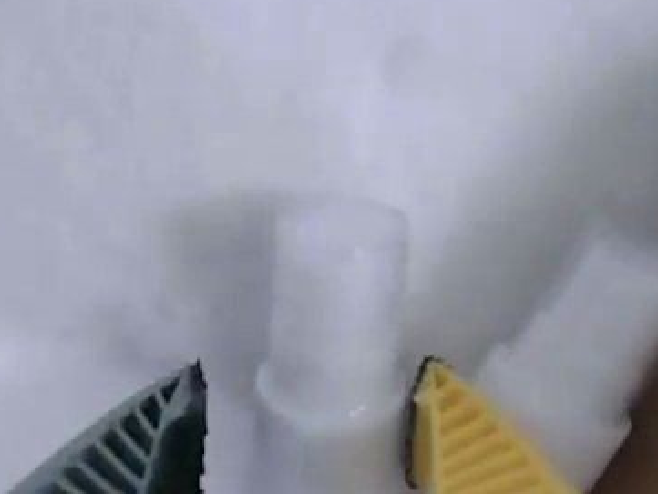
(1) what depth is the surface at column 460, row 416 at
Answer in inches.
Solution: Close to 4 inches.
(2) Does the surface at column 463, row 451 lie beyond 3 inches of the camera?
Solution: Yes
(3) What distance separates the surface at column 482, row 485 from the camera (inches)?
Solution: 4 inches, roughly.
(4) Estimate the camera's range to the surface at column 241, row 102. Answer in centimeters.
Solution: Depth: 12 centimeters.
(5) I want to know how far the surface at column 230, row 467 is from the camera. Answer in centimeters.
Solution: Looks like 14 centimeters.
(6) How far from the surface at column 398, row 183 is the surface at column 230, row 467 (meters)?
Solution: Close to 0.05 meters.
